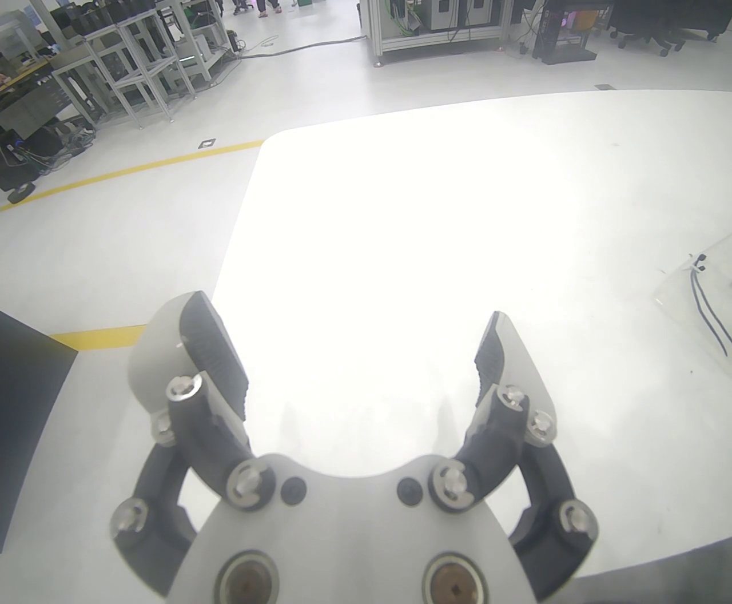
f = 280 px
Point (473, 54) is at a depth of 238.6 centimeters.
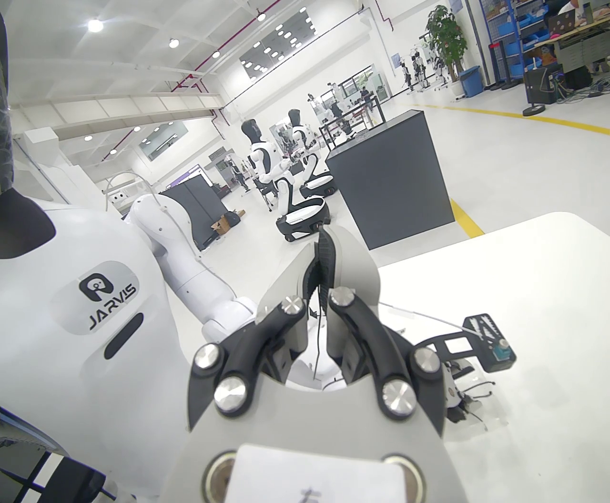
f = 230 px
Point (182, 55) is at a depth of 446.3 centimeters.
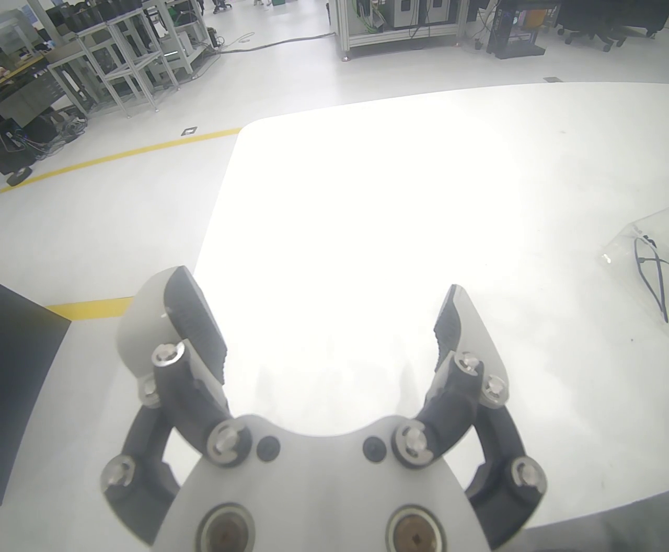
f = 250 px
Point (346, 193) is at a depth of 32.3 centimeters.
